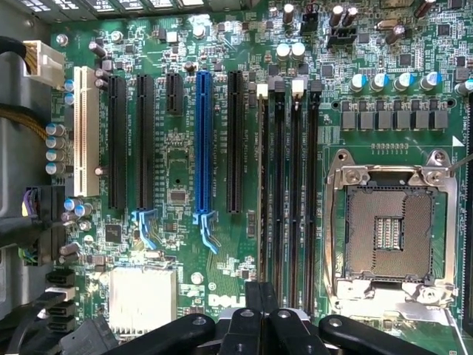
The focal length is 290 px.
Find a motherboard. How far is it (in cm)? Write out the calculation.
Position in the image: (276, 142)
Edge pixels: (52, 177), (466, 177)
Apparent size = 466 - 52 = 414 px
True size: about 27.3 cm
Distance = focal length * true size / apparent size = 290 * 27.3 / 414 = 19.1 cm
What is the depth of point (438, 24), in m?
0.17
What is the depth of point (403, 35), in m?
0.17
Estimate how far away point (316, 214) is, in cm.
18.5
